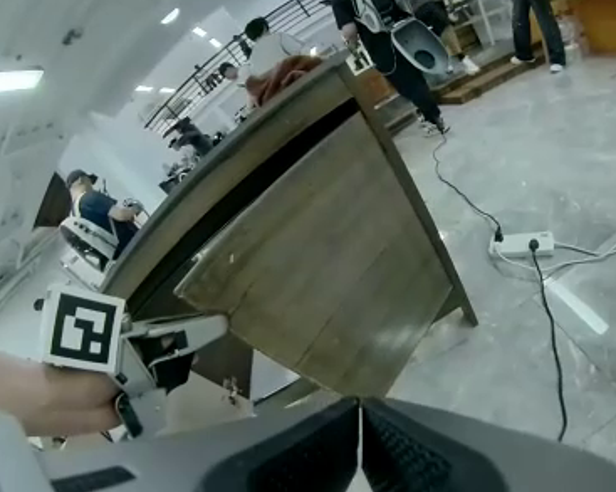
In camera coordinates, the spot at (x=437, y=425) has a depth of 0.067 m.
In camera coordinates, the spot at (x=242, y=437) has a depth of 0.071 m.
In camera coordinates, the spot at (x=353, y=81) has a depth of 0.352 m.
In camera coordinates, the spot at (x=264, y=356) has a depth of 0.873 m.
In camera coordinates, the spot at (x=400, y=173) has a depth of 0.421 m.
